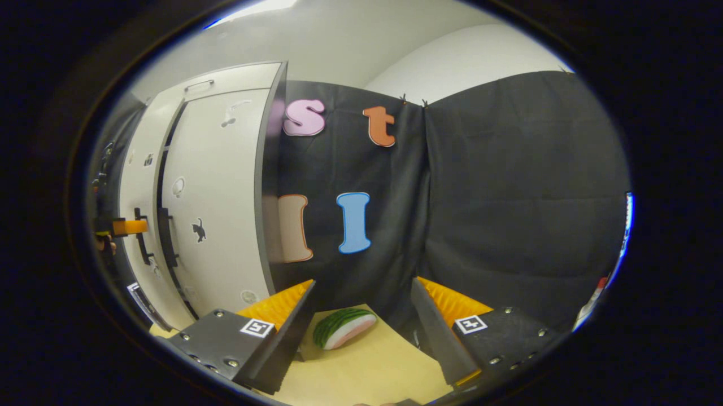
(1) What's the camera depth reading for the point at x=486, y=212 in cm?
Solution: 60cm
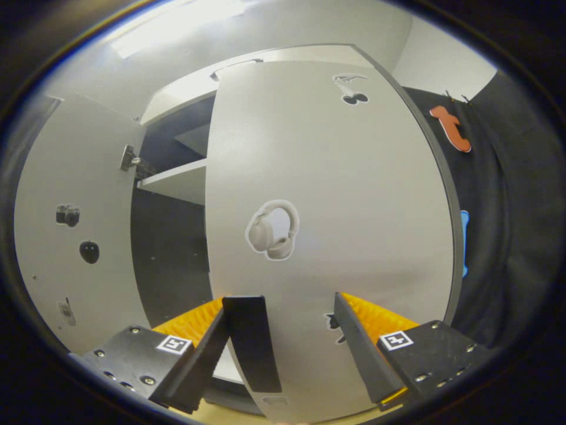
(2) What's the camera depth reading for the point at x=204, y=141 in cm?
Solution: 43cm
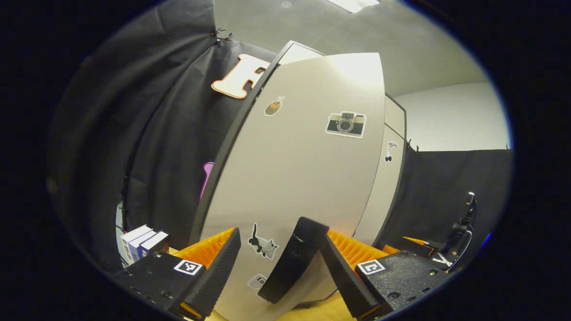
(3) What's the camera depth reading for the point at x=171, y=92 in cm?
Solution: 44cm
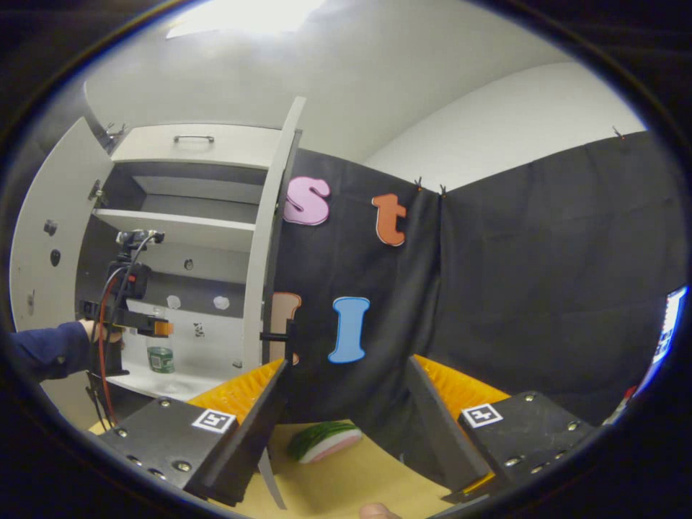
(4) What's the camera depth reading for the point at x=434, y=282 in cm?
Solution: 94cm
